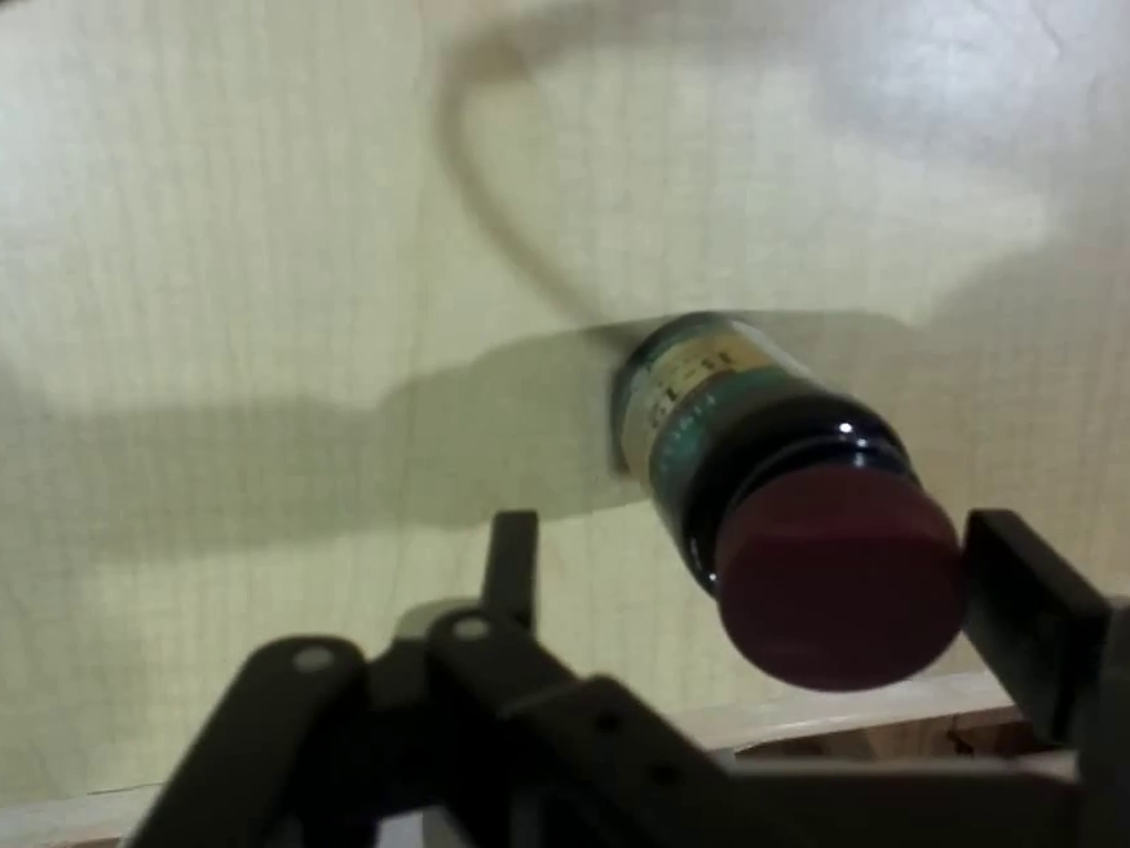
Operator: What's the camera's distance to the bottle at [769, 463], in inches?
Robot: 6.5 inches
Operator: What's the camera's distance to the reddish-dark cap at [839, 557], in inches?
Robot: 6.0 inches
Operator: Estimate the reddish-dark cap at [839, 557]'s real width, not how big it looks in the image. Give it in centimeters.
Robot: 3.9 centimeters
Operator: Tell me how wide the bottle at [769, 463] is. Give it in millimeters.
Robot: 45 millimeters
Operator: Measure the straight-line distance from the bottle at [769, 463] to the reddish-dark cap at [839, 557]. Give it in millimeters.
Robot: 22 millimeters
